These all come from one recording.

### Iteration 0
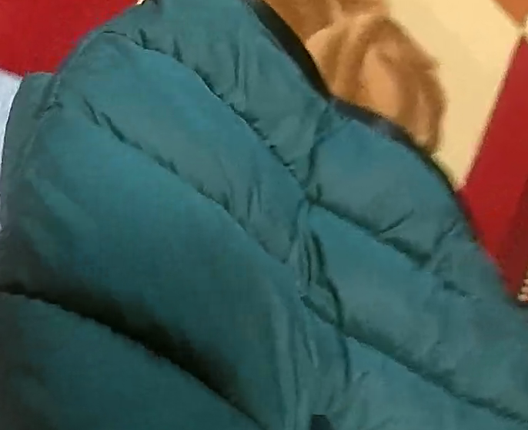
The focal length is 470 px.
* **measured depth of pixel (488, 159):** 36cm
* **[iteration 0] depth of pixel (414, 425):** 15cm
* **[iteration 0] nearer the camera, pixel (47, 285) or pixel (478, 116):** pixel (47, 285)

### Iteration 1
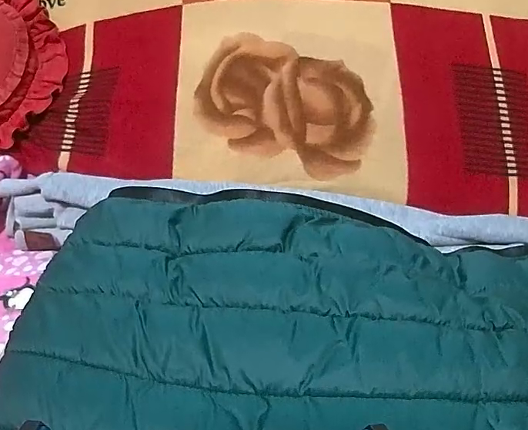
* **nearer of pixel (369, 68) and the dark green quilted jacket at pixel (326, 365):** the dark green quilted jacket at pixel (326, 365)
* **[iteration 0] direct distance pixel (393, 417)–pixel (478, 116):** 29cm
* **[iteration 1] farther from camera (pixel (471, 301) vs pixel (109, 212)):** pixel (109, 212)
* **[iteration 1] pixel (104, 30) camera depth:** 59cm
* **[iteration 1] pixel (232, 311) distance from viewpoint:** 21cm
